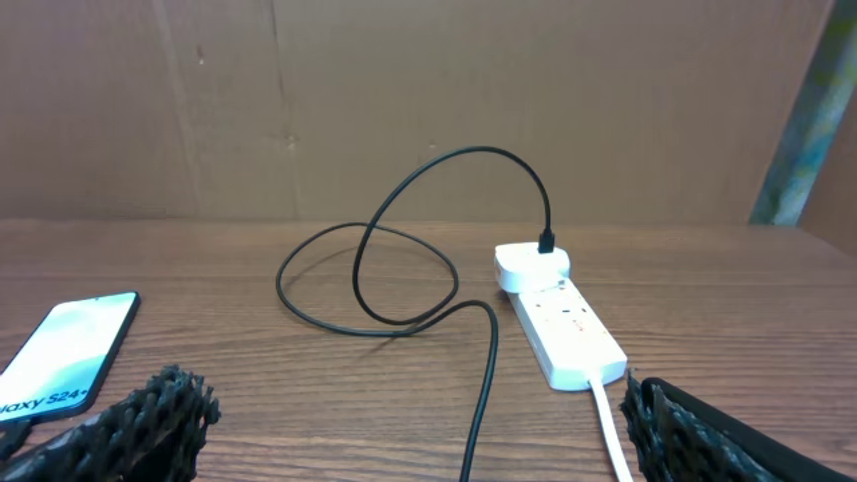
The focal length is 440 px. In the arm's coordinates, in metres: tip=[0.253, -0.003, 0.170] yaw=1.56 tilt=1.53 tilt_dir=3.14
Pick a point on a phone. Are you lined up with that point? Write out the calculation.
Phone: at (51, 379)
Where the gripper would land, going straight down: below the image
Error right in the image ≈ -0.290 m
Error up in the image ≈ 0.176 m
Image right, in the arm's axes = (cos(yaw), sin(yaw)) = (cos(1.56), sin(1.56)) = (0.011, 1.000)
Image up, in the arm's axes = (-sin(yaw), cos(yaw)) = (-1.000, 0.011)
Move = error right × image right + error up × image up = -0.290 × (0.011, 1.000) + 0.176 × (-1.000, 0.011) = (-0.179, -0.288) m
Target = tip + move = (0.253, -0.003) + (-0.179, -0.288) = (0.074, -0.291) m
Distance to move = √((-0.179)² + (-0.288)²) = 0.339 m
Lined up (within 0.02 m)? 0.339 ≥ 0.02, so no
